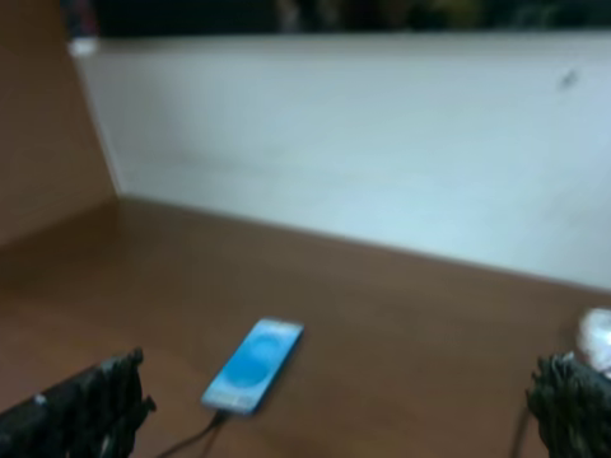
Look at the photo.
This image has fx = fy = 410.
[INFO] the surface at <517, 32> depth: 58.0 centimetres.
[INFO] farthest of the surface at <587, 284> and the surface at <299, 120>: The surface at <299, 120>.
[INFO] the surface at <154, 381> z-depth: 55.5 centimetres.
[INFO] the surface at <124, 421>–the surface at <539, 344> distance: 60.7 centimetres.
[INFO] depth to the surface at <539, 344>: 55.8 centimetres.
